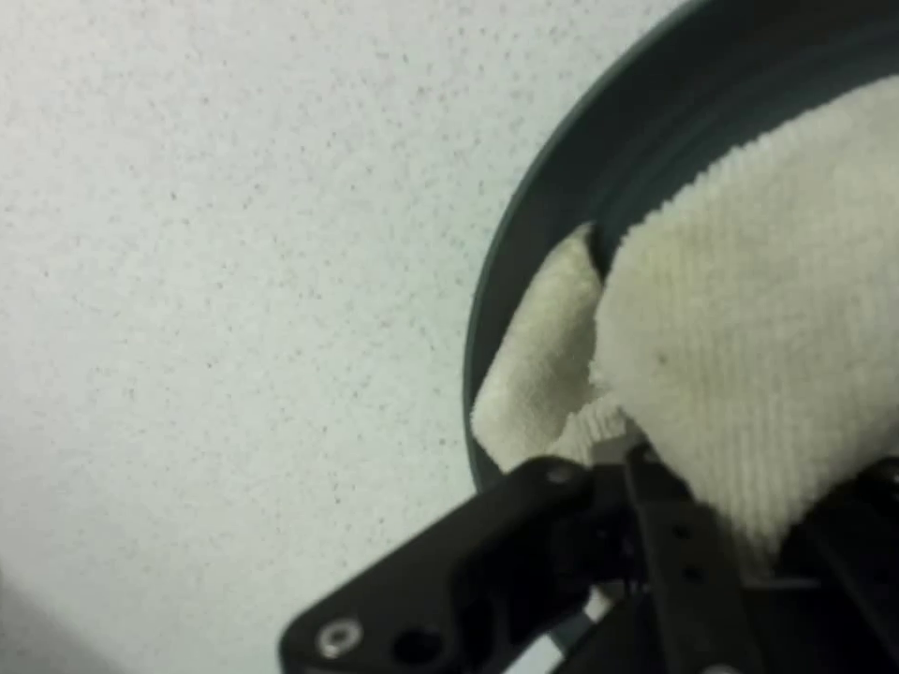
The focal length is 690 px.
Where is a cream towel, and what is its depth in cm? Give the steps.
Location: (798, 289)
Edges: (713, 164), (877, 459)
Apparent size = sqrt((877 - 713)^2 + (459 - 164)^2) = 338 px
True size: about 5.8 cm
Depth = focal length * true size / apparent size = 690 * 5.8 / 338 = 11.8 cm
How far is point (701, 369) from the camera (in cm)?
12.0
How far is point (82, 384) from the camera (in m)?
0.317
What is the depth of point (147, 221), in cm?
26.3
